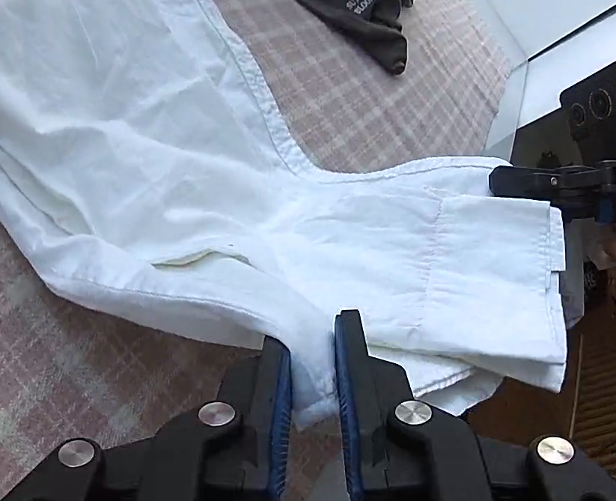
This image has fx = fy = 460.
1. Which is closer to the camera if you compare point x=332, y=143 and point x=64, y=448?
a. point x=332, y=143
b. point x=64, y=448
b
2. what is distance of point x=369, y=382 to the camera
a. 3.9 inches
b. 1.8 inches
a
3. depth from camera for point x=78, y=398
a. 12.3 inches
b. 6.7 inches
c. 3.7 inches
b
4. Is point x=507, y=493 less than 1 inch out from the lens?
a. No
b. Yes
a
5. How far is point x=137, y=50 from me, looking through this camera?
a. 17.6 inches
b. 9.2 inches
b
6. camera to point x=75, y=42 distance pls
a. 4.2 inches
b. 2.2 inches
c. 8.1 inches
c
